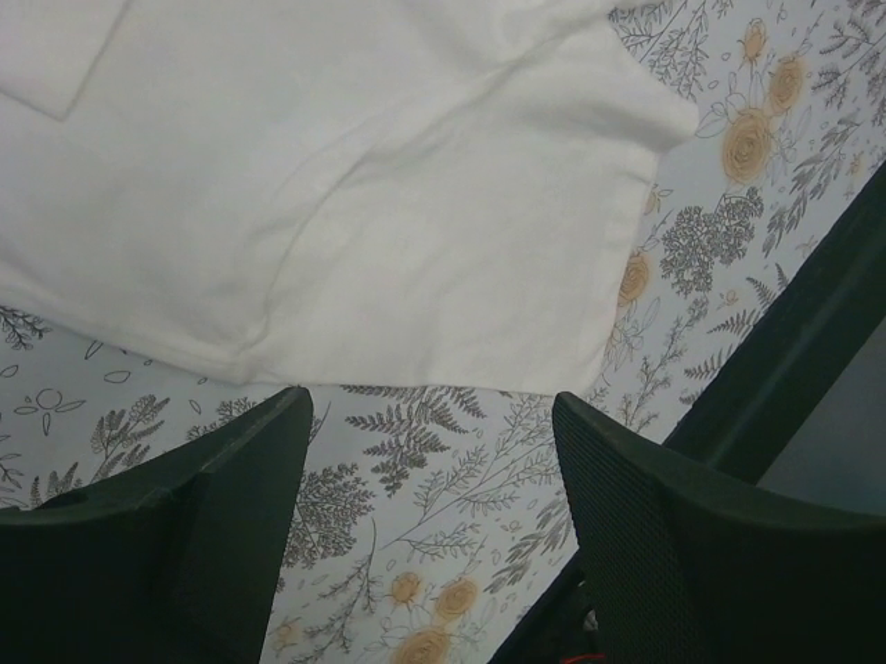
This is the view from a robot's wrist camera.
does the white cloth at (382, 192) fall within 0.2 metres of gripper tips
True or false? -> True
